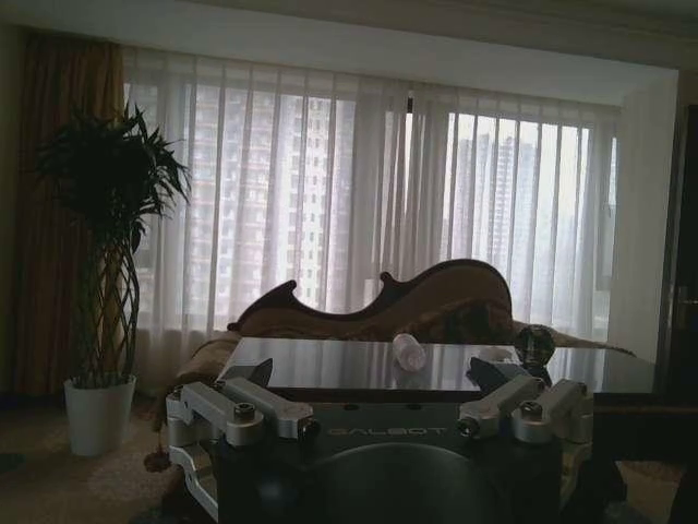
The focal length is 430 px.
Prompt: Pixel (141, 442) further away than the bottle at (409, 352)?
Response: Yep.

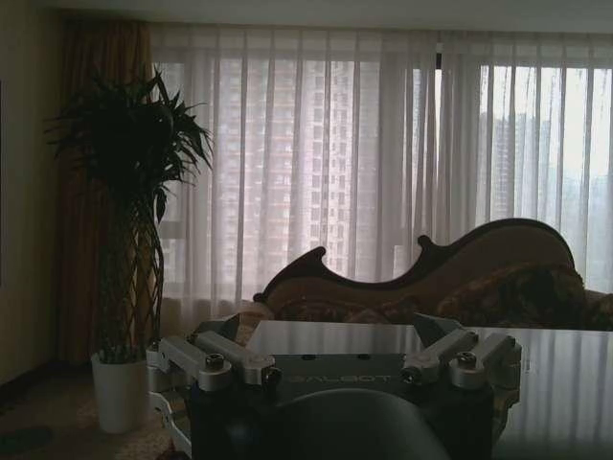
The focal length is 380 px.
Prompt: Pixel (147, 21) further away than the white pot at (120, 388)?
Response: Yep.

